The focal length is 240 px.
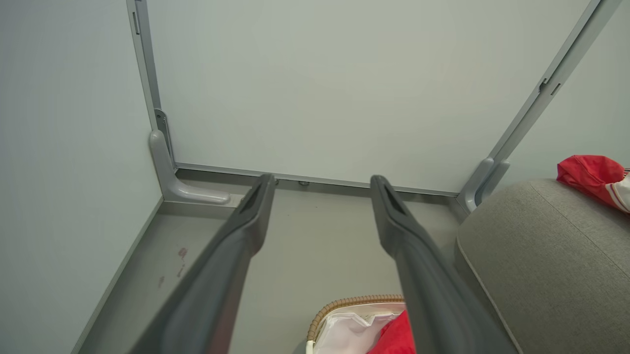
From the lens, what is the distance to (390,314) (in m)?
0.423

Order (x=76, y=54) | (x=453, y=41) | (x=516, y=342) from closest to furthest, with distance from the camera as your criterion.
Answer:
(x=76, y=54)
(x=516, y=342)
(x=453, y=41)

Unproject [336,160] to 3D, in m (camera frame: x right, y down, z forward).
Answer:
(0.060, -0.027, 0.718)

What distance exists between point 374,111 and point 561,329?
1.812 feet

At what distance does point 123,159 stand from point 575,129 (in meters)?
1.208

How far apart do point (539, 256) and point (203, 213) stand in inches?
29.49

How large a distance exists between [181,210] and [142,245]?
12.5 centimetres

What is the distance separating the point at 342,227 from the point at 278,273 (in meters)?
0.236

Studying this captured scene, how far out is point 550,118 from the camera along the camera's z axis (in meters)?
0.689

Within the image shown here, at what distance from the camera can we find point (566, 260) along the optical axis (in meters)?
0.372

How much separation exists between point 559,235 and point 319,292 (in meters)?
0.475

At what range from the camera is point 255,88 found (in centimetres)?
56.9

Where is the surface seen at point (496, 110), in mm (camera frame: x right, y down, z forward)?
(511, -167, 664)

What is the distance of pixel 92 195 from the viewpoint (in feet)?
1.099

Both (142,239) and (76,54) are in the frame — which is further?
(142,239)

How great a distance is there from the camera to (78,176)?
12.06 inches

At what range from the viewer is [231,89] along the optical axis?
0.565 metres

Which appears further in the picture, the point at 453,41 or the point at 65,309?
the point at 453,41

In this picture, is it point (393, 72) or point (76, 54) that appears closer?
point (76, 54)

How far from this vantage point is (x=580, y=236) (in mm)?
375

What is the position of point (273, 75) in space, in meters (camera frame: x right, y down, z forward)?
(-0.099, -0.218, 0.554)

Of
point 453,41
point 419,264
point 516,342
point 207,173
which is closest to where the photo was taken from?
point 419,264

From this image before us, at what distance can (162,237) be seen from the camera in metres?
0.574
